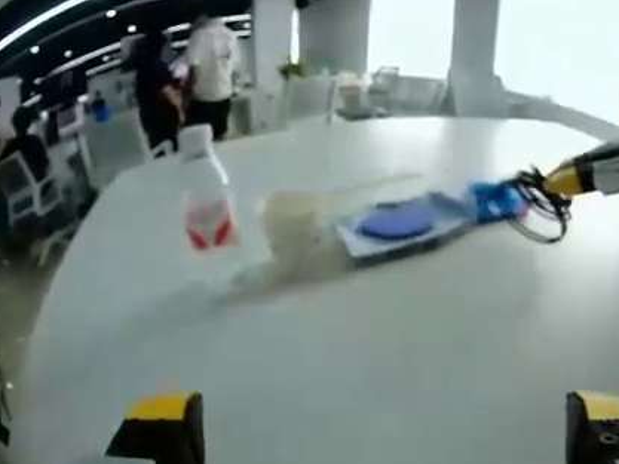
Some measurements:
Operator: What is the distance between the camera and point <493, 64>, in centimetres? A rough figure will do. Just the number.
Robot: 217
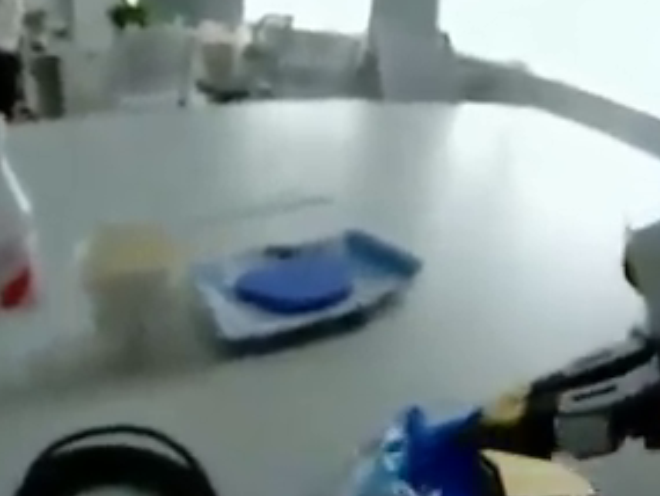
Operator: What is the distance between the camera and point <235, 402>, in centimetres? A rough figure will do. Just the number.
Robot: 30
